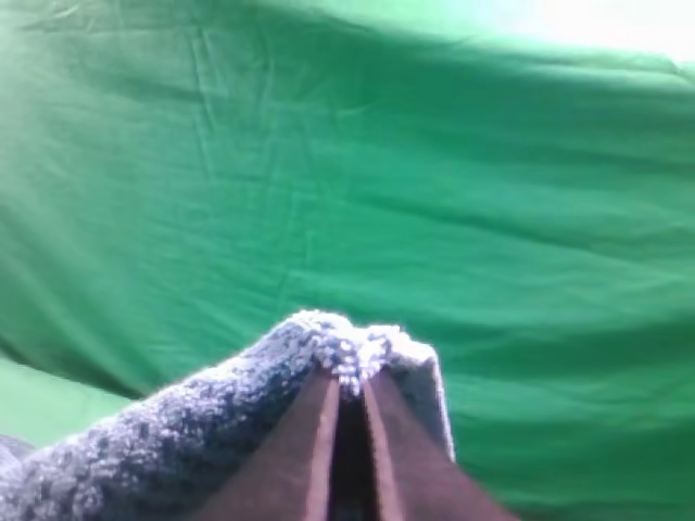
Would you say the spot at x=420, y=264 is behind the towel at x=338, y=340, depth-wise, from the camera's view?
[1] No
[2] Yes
[2] Yes
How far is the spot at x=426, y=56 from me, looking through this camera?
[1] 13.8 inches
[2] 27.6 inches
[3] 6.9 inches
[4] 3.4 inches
[1] 13.8 inches
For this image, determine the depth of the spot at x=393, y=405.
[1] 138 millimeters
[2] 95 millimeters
[2] 95 millimeters
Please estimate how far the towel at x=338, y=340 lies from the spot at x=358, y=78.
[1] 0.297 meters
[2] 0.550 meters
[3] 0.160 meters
[1] 0.297 meters
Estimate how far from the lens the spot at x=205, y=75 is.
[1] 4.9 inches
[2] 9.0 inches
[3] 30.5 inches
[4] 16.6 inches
[4] 16.6 inches
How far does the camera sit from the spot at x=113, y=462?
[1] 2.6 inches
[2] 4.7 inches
[2] 4.7 inches
